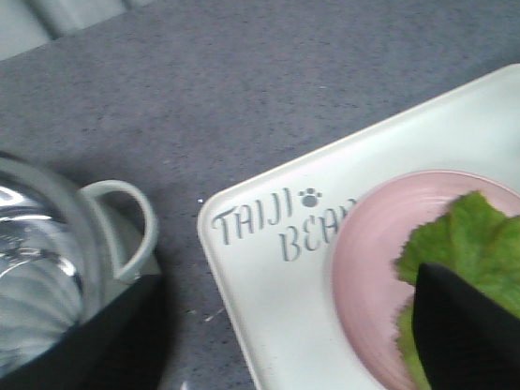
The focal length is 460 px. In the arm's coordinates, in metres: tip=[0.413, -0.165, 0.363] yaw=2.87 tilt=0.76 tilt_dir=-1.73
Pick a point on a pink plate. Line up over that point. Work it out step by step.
Pink plate: pixel (369, 295)
Going straight down, the gripper lands at: (316, 347)
Error right in the image ≈ 0.047 m
Error up in the image ≈ 0.041 m
Image right, in the arm's axes = (cos(yaw), sin(yaw)) = (cos(2.87), sin(2.87)) = (-0.963, 0.268)
Image up, in the arm's axes = (-sin(yaw), cos(yaw)) = (-0.268, -0.963)
Move = error right · image right + error up · image up = 0.047 · (-0.963, 0.268) + 0.041 · (-0.268, -0.963) = (-0.056, -0.027) m
New position = tip + move = (0.413, -0.165) + (-0.056, -0.027) = (0.357, -0.192) m
Length of the move = √((-0.056)² + (-0.027)²) = 0.062 m
Lined up before moving (within 0.02 m)? 0.062 ≥ 0.02, so no
